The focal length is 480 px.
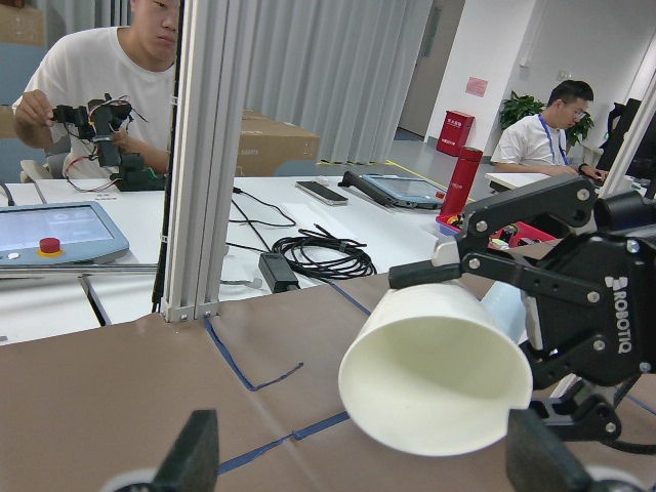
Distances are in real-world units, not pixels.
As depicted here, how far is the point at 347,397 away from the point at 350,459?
9.79 inches

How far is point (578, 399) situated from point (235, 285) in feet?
2.119

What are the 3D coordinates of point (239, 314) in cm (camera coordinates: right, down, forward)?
(-12.2, 8.9, 63.8)

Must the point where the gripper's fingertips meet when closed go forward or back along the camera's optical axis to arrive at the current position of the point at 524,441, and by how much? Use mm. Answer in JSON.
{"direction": "back", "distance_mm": 27}

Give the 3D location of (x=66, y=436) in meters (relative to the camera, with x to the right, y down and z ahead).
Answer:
(-0.232, 0.165, 0.416)

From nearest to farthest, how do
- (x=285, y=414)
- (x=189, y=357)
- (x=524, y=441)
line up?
1. (x=524, y=441)
2. (x=285, y=414)
3. (x=189, y=357)

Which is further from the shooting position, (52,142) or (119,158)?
(52,142)

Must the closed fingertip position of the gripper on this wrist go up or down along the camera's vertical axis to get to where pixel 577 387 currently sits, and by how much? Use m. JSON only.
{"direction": "down", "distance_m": 0.027}

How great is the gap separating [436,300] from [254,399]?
12.82 inches

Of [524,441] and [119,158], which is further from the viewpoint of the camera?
[119,158]

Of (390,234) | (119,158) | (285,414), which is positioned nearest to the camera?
(285,414)

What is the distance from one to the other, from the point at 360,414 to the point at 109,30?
1474 mm

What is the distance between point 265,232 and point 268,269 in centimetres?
22.6

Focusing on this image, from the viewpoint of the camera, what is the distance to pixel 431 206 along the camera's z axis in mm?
1479

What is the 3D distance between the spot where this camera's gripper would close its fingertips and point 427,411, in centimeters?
10.6

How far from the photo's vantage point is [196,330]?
1.909 feet

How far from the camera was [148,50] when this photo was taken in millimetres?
1366

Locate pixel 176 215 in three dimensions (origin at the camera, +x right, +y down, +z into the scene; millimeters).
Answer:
(-168, -35, 520)

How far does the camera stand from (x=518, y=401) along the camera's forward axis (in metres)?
0.228

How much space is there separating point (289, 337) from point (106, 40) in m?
1.168

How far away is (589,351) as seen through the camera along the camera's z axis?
27.1cm

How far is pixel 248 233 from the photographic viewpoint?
41.71 inches

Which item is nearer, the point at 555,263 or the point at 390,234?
the point at 555,263

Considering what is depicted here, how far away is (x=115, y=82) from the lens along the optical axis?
4.535ft

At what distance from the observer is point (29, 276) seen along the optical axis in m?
0.693

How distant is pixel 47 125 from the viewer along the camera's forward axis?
126.4 centimetres

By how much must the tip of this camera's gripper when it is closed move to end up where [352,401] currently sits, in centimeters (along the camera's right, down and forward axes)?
(-0.1, 2.3, 8.8)
